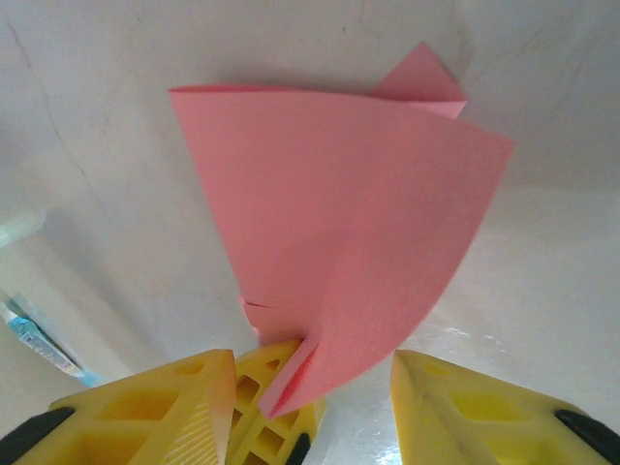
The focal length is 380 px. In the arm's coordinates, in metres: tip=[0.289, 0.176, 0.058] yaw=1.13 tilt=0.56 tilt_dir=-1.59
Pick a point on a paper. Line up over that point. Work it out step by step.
Paper: pixel (350, 201)
Going straight down, the gripper lands at: (367, 283)
Offset right in the picture ≈ -0.009 m
Offset up in the picture ≈ 0.026 m
Picture right, in the arm's axes = (cos(yaw), sin(yaw)) = (cos(1.13), sin(1.13)) = (0.427, 0.904)
Picture up, in the arm's axes = (-sin(yaw), cos(yaw)) = (-0.904, 0.427)
Move = offset right · picture right + offset up · picture up = -0.009 · (0.427, 0.904) + 0.026 · (-0.904, 0.427) = (-0.027, 0.003) m
New position = tip + move = (0.289, 0.176) + (-0.027, 0.003) = (0.262, 0.179) m
Distance to move = √((-0.027)² + 0.003²) = 0.027 m
Lined up already (within 0.02 m)? 0.027 ≥ 0.02, so no
